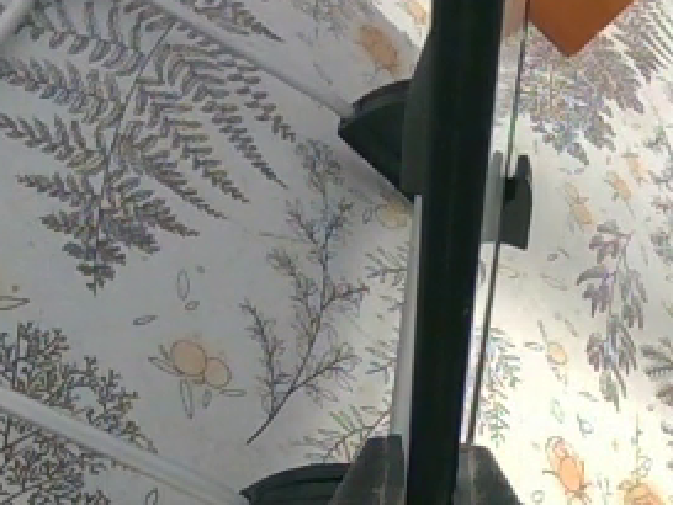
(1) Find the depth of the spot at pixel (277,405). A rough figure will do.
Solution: about 28 cm
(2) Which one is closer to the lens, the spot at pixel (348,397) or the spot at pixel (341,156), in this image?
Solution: the spot at pixel (348,397)
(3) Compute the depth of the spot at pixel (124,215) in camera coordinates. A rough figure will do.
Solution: about 29 cm
